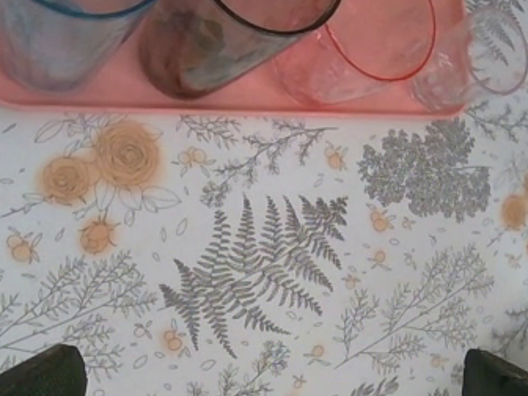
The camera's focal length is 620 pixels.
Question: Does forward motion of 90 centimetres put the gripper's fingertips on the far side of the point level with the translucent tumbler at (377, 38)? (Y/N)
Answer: Y

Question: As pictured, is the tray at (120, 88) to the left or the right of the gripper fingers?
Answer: Left

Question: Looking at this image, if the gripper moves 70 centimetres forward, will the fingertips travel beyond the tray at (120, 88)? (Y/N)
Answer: Y

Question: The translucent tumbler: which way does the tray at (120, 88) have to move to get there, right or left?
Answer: Right

